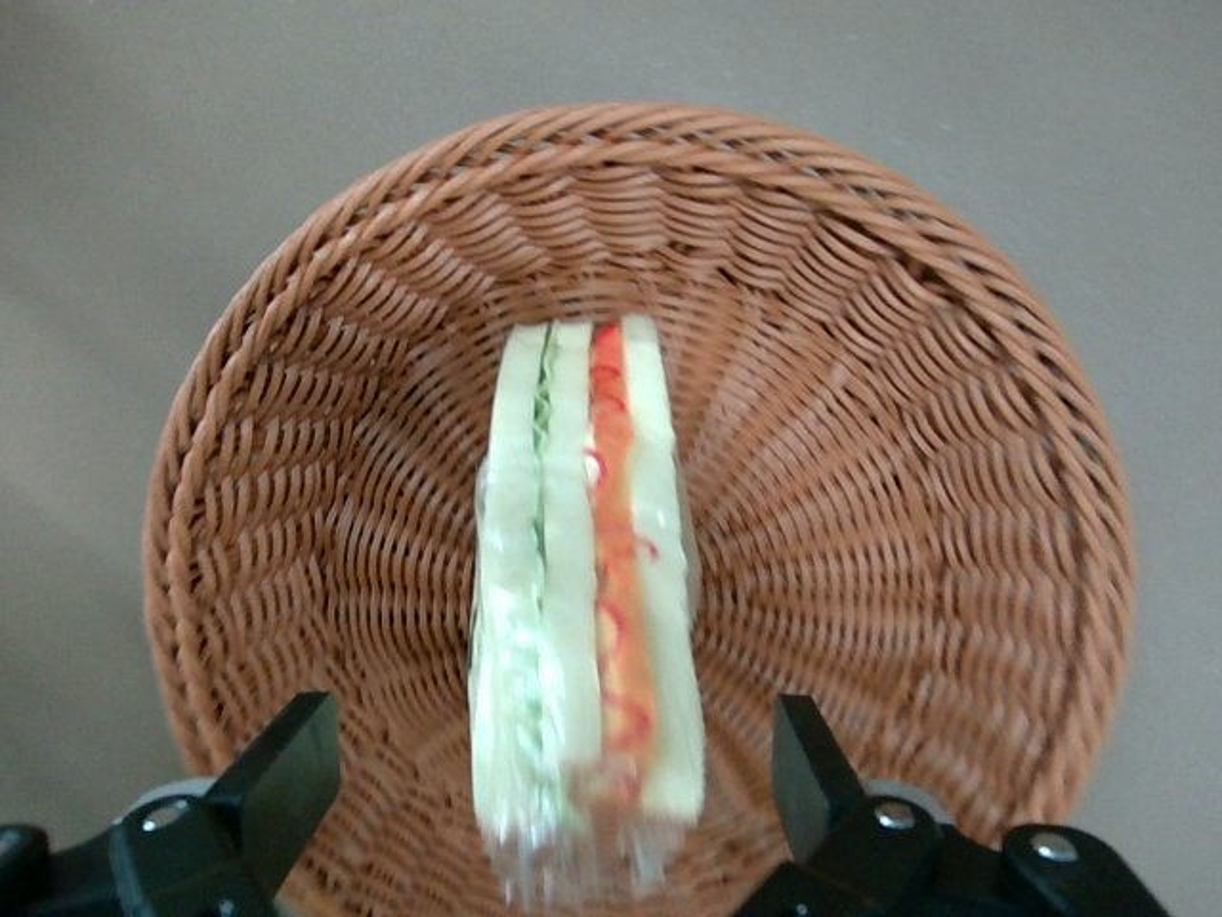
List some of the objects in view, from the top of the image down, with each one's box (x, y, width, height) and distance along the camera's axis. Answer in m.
1. brown wicker basket: [145, 105, 987, 810]; 0.253 m
2. wrapped sandwich: [470, 317, 235, 587]; 0.150 m

